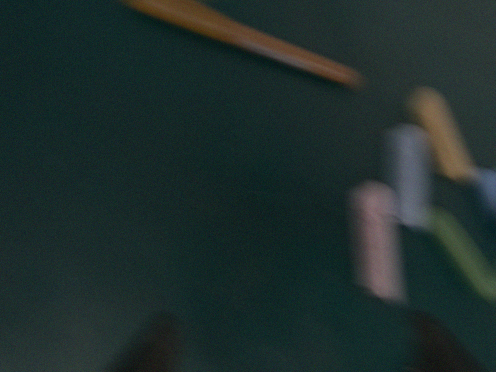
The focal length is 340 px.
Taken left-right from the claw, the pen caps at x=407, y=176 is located 7.1 centimeters to the right.
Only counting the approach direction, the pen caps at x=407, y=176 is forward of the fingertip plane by 11.0 centimeters.
